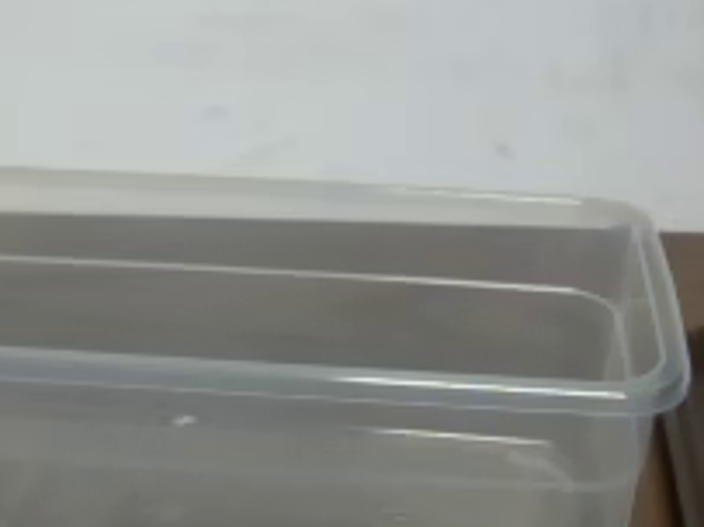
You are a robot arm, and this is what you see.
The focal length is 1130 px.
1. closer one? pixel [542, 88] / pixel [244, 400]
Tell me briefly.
It looks like pixel [244, 400] is nearer.
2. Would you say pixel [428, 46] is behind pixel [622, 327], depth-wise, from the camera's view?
Yes.
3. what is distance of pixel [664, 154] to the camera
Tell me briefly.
The camera is 597 millimeters from pixel [664, 154].
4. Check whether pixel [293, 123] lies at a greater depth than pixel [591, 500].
Yes.
